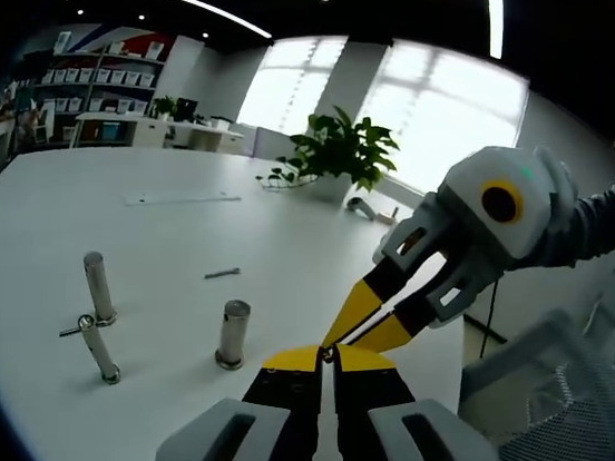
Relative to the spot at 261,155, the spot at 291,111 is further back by 1.591 m.
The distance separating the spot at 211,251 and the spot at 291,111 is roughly 3.391 m.
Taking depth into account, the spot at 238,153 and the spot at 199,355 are 3.274 m apart.
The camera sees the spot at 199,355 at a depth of 0.170 m.
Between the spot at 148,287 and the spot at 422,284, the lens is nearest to the spot at 148,287.
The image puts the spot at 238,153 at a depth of 3.093 m.
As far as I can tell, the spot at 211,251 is 0.326 m from the camera.
